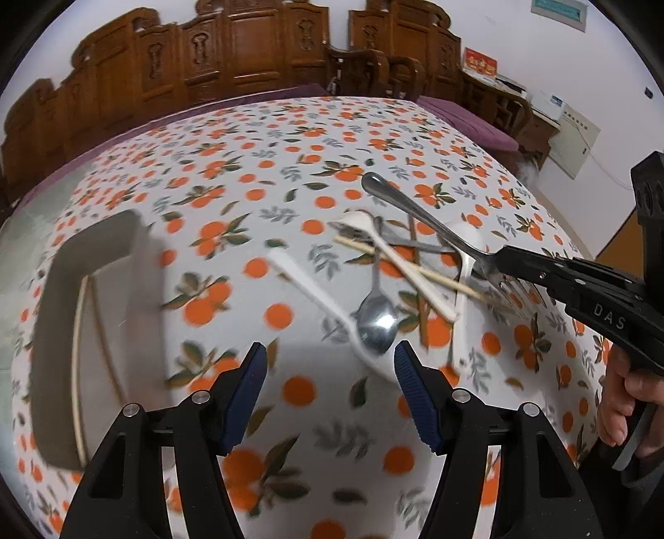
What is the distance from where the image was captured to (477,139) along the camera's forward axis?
0.747m

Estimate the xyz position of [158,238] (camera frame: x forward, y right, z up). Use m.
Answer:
(0.220, -0.182, 0.046)

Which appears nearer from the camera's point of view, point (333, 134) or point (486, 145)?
point (333, 134)

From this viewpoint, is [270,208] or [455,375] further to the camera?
[270,208]

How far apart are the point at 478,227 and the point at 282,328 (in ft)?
0.804

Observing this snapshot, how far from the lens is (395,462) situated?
0.130 m

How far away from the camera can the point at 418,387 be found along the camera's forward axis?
86 millimetres

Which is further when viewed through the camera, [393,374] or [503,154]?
[503,154]

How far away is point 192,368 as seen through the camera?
0.155 m

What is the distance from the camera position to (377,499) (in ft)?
0.375

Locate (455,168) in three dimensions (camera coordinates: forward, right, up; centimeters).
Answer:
(33.9, 19.5, 17.8)

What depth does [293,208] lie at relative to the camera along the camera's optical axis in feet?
0.825

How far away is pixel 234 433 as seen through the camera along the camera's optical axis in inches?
2.73

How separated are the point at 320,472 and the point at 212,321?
0.429 feet

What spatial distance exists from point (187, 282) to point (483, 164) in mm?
489

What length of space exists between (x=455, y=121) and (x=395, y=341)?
38.08 inches

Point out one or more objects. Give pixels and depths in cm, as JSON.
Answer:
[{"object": "long white spoon", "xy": [308, 290], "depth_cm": 19.8}, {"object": "cloth", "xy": [290, 174], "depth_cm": 28.8}]

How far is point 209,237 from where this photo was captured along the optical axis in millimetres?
223
